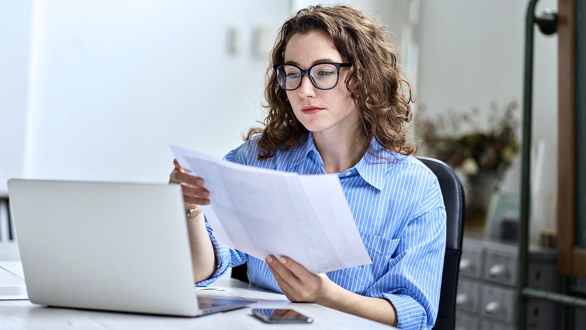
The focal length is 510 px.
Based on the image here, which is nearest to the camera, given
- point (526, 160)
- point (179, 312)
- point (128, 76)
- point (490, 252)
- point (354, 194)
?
point (179, 312)

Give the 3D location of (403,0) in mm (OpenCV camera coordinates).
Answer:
(689, -1025, 3221)

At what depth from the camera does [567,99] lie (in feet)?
5.75

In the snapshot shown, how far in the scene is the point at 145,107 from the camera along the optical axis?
8.59ft

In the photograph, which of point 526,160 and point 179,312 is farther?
point 526,160

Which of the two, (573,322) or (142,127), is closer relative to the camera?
(573,322)

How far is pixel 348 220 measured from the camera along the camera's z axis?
0.65m

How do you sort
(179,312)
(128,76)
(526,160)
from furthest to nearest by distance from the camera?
1. (128,76)
2. (526,160)
3. (179,312)

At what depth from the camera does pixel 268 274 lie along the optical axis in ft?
3.42

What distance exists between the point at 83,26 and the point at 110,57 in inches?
7.2

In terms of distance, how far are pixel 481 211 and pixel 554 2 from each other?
110cm

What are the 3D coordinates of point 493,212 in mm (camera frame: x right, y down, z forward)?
(996, 236, 2553)

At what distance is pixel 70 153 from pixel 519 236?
197 centimetres

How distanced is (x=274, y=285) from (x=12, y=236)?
1.66 meters

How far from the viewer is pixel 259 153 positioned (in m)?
1.23

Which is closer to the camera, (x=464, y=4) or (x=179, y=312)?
(x=179, y=312)

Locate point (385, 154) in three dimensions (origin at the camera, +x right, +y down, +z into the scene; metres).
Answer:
(0.20, -0.02, 1.14)

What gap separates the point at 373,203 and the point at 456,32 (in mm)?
2266

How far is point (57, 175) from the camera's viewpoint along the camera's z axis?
2.42m

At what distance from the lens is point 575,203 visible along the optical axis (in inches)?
69.1

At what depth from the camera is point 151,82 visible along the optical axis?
263 centimetres

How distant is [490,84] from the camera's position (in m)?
2.82

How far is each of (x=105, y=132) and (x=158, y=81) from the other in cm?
38
